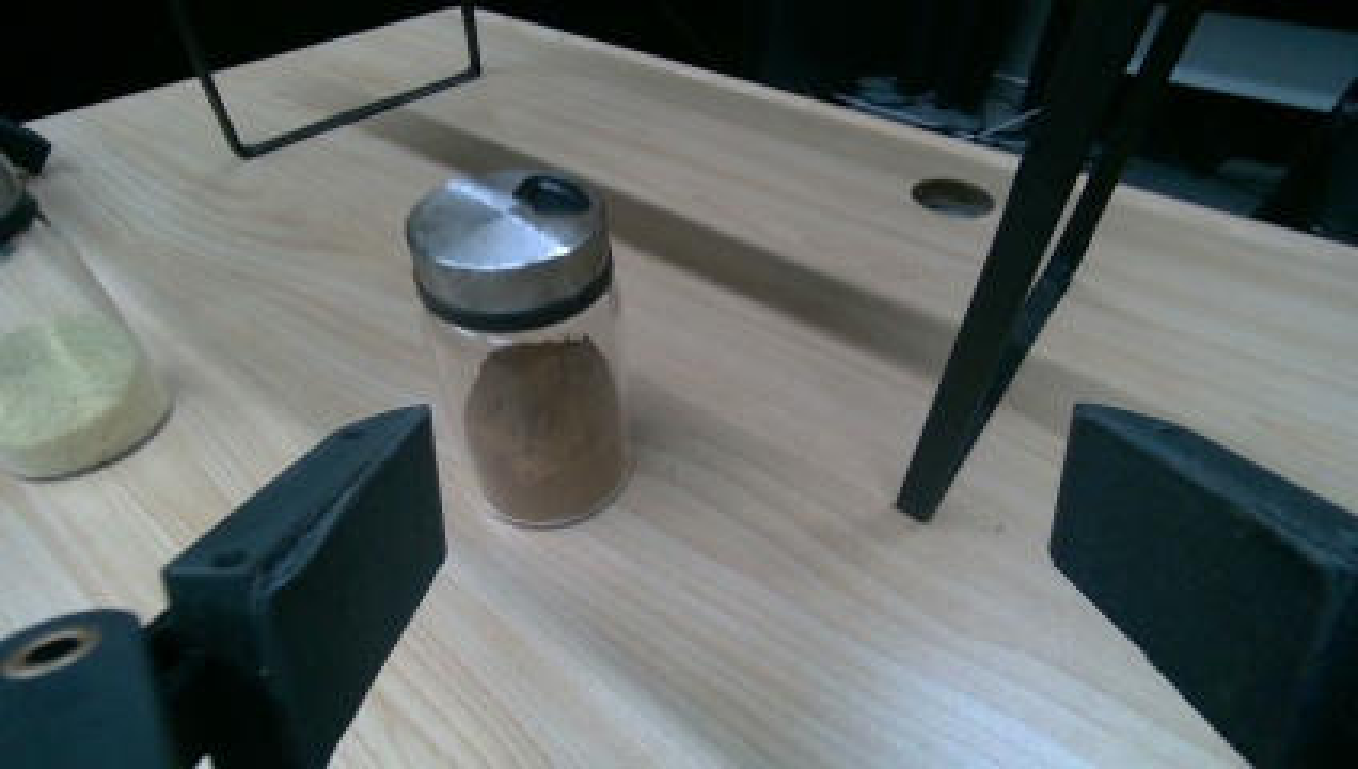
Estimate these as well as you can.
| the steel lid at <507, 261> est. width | 0.049 metres |
